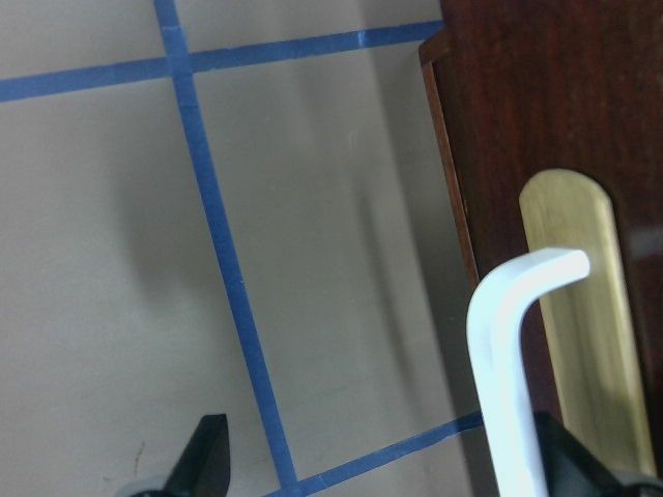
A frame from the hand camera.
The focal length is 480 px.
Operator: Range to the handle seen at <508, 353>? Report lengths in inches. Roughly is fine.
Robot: about 5in
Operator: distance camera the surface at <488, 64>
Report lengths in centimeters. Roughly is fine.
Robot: about 17cm
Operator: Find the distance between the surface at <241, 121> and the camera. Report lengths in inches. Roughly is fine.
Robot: about 10in
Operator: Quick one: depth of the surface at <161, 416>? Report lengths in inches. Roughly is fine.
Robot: about 10in
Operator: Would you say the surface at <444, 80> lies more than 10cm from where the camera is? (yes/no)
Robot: yes
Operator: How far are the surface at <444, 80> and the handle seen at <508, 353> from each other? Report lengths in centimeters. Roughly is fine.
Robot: about 18cm
